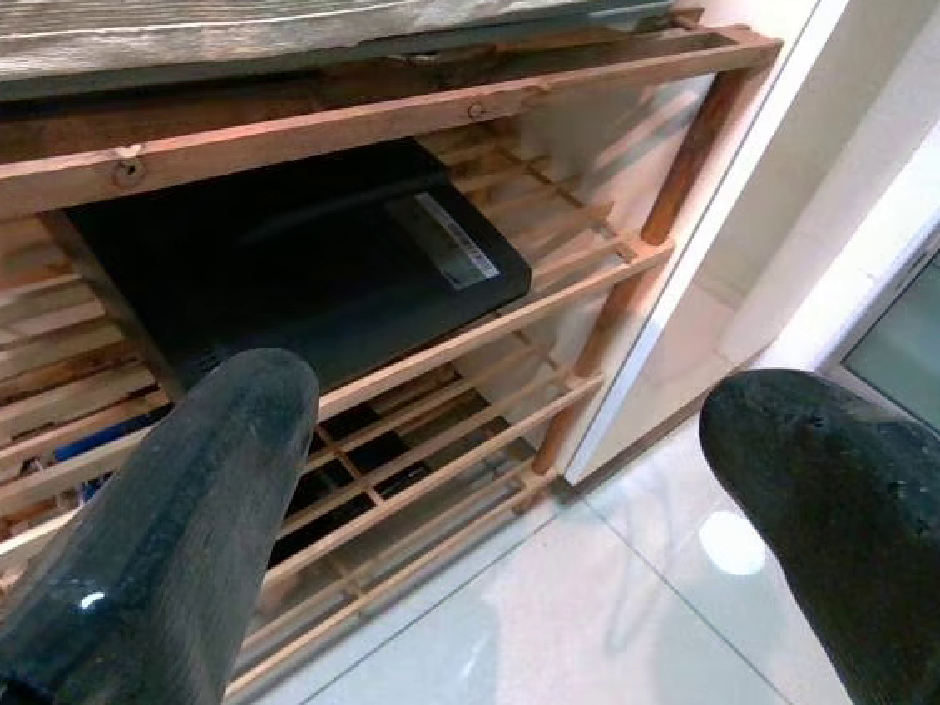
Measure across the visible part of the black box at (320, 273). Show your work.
True span ≈ 25.5 cm
Opposite edges: (132, 314), (502, 235)
Span in the image = √((502 − 132)² + (314 − 235)²) = 378 px
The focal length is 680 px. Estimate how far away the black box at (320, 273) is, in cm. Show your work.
Distance = focal length × true span / span in the image = 680 × 25.5 / 378 = 45.9 cm
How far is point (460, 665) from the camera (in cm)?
76.8
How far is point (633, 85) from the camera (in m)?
0.397
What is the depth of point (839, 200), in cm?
81.3
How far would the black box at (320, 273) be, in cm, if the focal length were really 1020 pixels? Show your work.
Distance = focal length × true span / span in the image = 1020 × 25.5 / 378 = 68.8 cm
